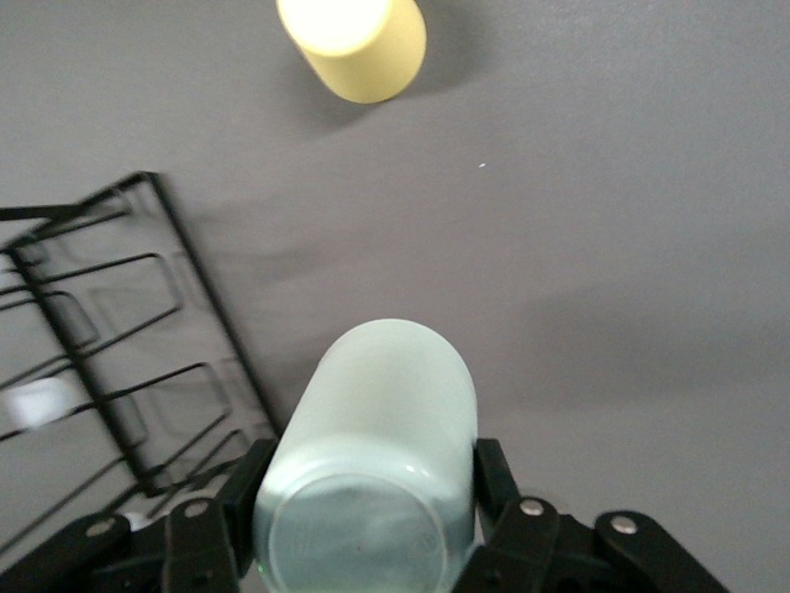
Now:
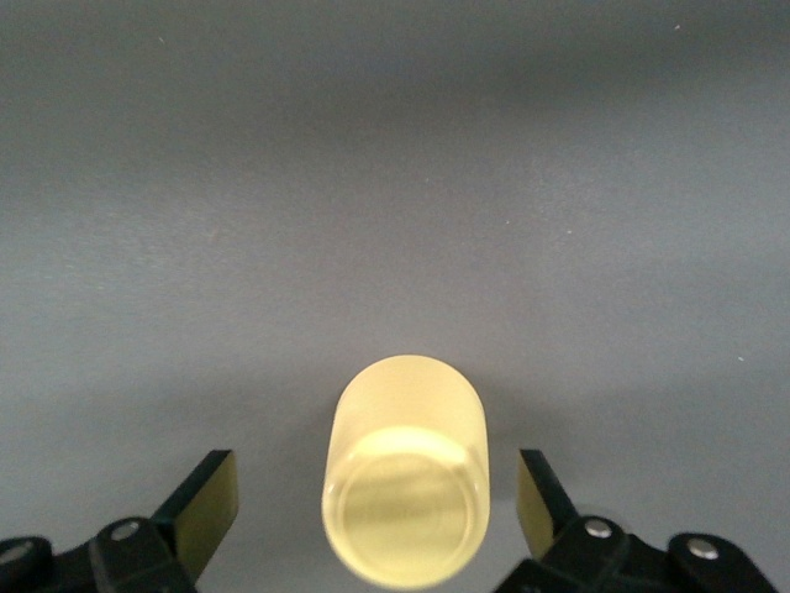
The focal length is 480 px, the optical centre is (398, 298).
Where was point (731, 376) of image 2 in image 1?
out of view
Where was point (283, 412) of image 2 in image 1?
[270, 37]
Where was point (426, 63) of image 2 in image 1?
out of view
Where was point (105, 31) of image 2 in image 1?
out of view
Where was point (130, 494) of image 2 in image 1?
[171, 118]
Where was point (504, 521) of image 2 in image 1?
[444, 108]
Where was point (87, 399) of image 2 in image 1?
[131, 47]
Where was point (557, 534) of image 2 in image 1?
on the gripper
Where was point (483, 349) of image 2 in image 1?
out of view
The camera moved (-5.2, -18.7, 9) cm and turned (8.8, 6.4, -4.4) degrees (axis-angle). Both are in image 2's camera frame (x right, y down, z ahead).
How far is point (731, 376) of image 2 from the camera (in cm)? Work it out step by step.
Match in image 1: out of view, so can't triangulate
Depth ≈ 23.7 cm
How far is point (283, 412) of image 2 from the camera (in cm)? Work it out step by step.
Match in image 1: (270, 37)
Lens distortion: small
With the camera's turn undone = (270, 37) rotated by (-8.8, -6.4, 4.4) degrees = (239, 109)
Parallax in y = 109 - 412 = -303 px
Pixels from centre = 109 - 298 = -189 px
Depth = (focal length * move down - pixels from centre * move ahead) / parallax = (480 * (-18.7) - (-189) * 9) / (-303) = (-8976 - (-1701)) / (-303) = -7275 / (-303) = 24.0 cm
